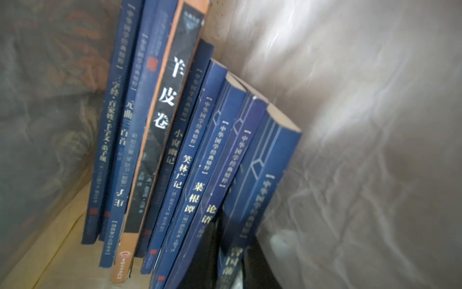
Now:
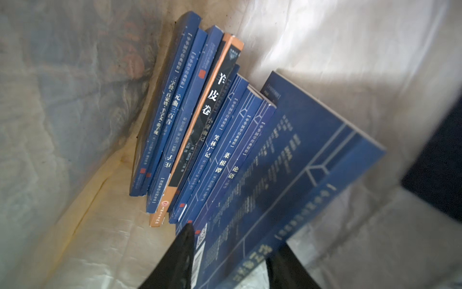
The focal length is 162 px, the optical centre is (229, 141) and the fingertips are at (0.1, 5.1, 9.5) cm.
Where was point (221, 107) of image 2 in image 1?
[192, 113]
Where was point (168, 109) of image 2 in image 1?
[117, 124]
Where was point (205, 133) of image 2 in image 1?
[174, 153]
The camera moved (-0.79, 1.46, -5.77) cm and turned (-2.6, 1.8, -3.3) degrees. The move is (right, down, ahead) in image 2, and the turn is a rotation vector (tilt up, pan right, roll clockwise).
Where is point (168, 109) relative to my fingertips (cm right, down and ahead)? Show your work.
Same point in image 1: (117, 124)
Lens distortion: small
With the camera's turn undone = (117, 124) rotated by (2.6, -1.8, 3.3) degrees = (110, 109)
Parallax in x = 110 - 168 = -58 px
Pixels from centre = 110 - 229 = -119 px
Depth = (focal length · move right - pixels from centre · move ahead) / parallax = (162 · (-0.79) - (-119) · (-5.77)) / (-58) = (-127.98 - 686.63) / (-58) = -814.61 / (-58) = 14.0 cm
Right of the camera ≈ -5.3 cm
Down from the camera ≈ -2.6 cm
Offset = (right, down, depth) - fingertips = (-5.3, -2.6, 14.0) - (0.1, 5.1, 9.5) = (-5.4, -7.7, 4.5) cm
If I closed now, would that point be between the fingertips? no
